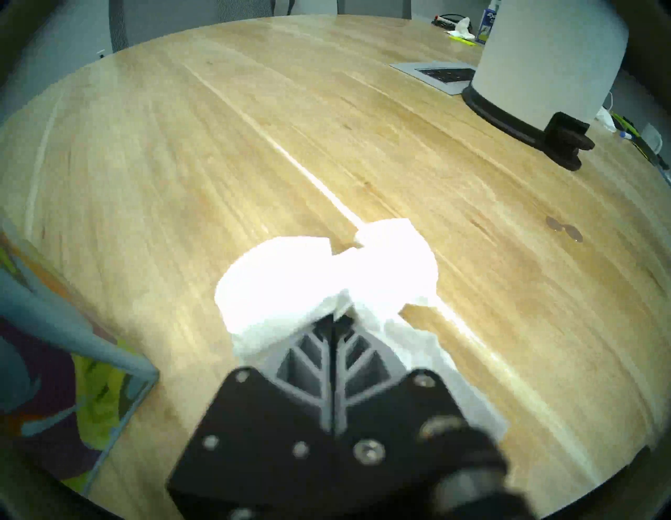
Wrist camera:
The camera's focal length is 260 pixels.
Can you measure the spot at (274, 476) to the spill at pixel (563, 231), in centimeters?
25.0 centimeters
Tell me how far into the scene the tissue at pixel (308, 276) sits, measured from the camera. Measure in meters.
0.114 meters
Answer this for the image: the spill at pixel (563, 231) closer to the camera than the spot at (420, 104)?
yes
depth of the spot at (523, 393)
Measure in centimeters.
10.8 centimeters
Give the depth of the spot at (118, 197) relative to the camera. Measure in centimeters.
15.4 centimeters
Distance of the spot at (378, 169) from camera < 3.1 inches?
no
